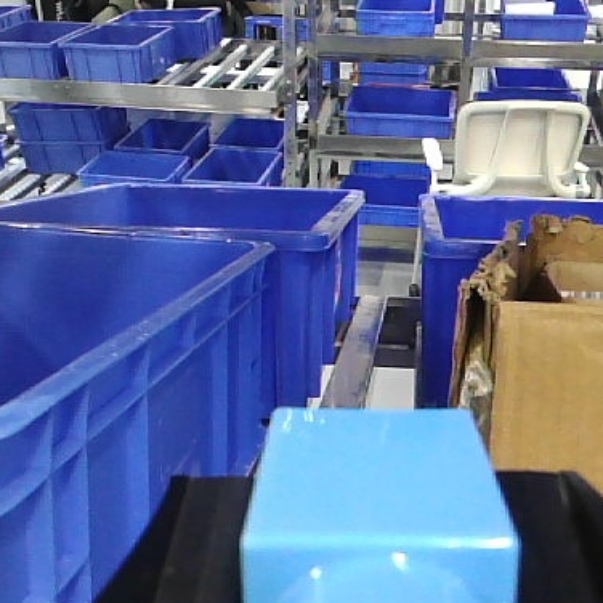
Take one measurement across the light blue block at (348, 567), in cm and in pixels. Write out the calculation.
Physical span ≈ 2.9 cm
Edges: (241, 567), (517, 567)
Span in pixels = 517 - 241 = 276 px
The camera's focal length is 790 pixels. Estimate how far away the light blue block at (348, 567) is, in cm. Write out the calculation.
Distance from the camera = focal length * physical span / span in pixels = 790 * 2.9 / 276 = 8.3 cm
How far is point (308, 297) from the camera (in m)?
0.651
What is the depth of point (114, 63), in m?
2.409
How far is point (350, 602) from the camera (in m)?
0.080
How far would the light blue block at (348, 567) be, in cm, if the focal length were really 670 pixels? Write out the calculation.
Distance from the camera = focal length * physical span / span in pixels = 670 * 2.9 / 276 = 7.0 cm
